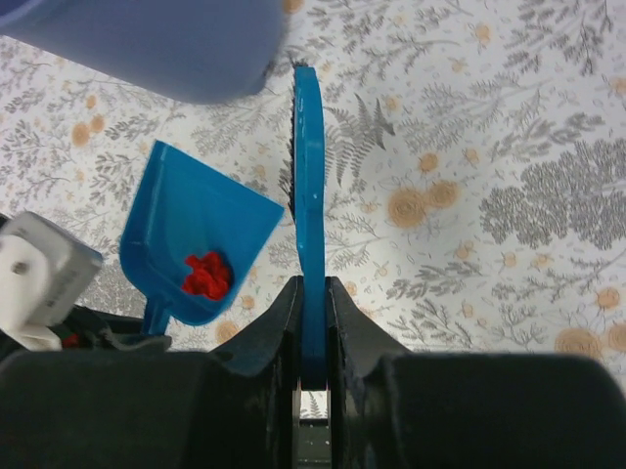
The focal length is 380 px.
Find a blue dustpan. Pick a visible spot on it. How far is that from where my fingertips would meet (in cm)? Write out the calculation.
Where the fingertips would meet: pixel (312, 288), depth ≈ 14.9 cm
Blue dustpan: pixel (190, 210), depth ≈ 30.7 cm
Ahead = object depth - fingertip depth = 30.7 - 14.9 = 15.8 cm
Right of the fingertips ≈ -10.0 cm
Down from the fingertips ≈ -4.2 cm
Total distance = √(ahead² + right² + down²) = √(15.8² + (-10.0)² + (-4.2)²) = 19.2 cm
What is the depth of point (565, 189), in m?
0.379
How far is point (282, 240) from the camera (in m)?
0.490
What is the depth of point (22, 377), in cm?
3.3
